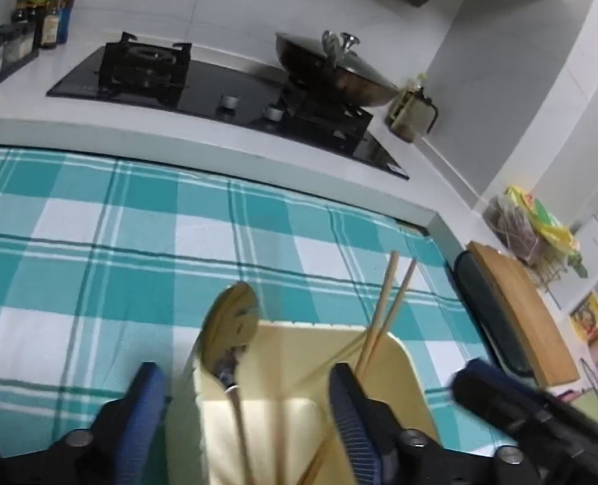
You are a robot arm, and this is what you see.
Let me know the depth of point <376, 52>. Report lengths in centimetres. around 101 cm
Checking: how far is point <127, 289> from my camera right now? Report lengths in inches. around 13 in
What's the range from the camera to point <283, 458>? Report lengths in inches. around 10 in
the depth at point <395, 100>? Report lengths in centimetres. around 113 cm
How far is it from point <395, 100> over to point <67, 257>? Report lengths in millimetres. around 1131 mm
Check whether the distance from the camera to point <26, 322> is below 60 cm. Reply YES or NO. YES
